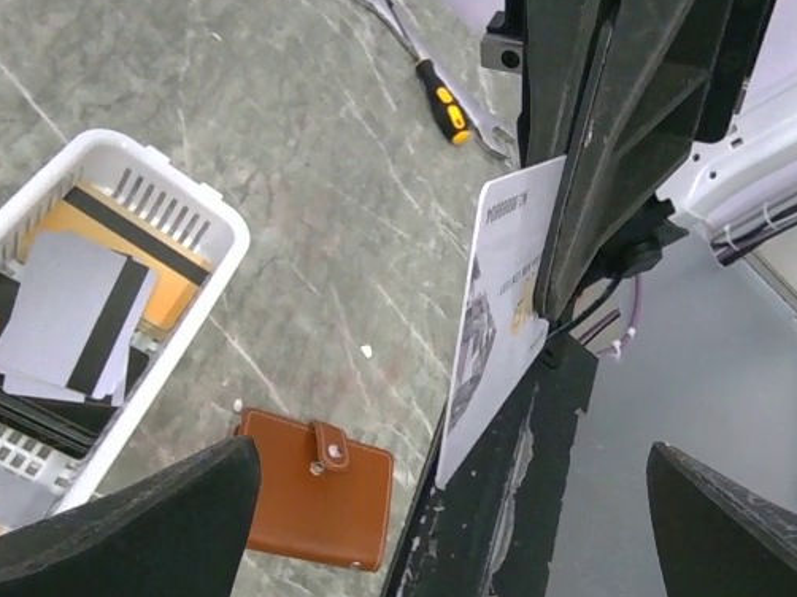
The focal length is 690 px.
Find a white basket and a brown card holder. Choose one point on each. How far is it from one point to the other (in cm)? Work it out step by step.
White basket: at (102, 157), depth ≈ 39.0 cm
Brown card holder: at (323, 507), depth ≈ 41.8 cm
Difference in the image plane ≈ 23.8 cm
Depth difference = 41.8 − 39.0 = 2.8 cm
Total distance = √(difference in the image plane² + depth difference²) = √(23.8² + 2.8²) = 24.0 cm
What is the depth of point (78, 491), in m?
0.314
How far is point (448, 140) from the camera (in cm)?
63.8
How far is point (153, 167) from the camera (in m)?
0.398
